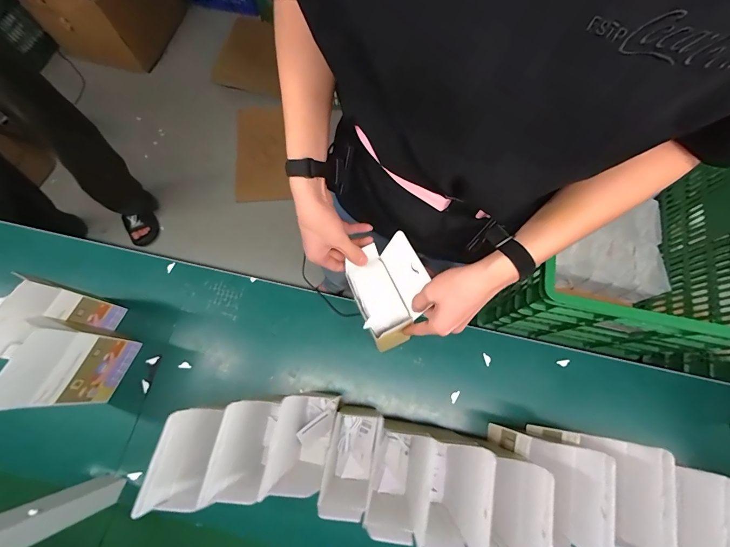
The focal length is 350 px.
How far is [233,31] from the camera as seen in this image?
1804 millimetres

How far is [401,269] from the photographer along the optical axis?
1.833ft

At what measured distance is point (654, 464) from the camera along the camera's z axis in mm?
425

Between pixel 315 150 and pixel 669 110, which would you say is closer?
pixel 669 110

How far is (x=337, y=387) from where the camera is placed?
0.66 metres

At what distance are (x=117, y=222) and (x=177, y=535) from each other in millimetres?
1535

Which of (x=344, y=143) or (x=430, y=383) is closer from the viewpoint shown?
(x=344, y=143)

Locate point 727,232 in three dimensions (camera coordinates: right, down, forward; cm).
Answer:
(82.4, -9.4, 78.5)

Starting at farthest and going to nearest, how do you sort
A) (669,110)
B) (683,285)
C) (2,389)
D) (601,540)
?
(683,285), (2,389), (601,540), (669,110)

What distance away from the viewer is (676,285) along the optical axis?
903 millimetres

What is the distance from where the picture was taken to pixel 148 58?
1.68m

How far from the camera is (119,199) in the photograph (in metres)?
1.37

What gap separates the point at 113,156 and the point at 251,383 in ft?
4.08

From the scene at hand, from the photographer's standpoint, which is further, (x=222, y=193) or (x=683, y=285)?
(x=222, y=193)

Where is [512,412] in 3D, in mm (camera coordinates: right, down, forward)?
(274, 260, 642)

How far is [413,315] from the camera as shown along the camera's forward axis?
52.2 cm

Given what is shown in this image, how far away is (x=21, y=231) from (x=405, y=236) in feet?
2.68

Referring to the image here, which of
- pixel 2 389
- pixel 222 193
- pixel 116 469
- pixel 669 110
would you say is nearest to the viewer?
pixel 669 110

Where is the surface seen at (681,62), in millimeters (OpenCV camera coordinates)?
(174, -116, 190)

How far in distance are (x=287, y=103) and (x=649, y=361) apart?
1.11 m

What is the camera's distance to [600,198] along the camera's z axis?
0.37 meters

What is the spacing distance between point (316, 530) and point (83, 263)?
693 millimetres

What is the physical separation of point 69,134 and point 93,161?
4.58 inches
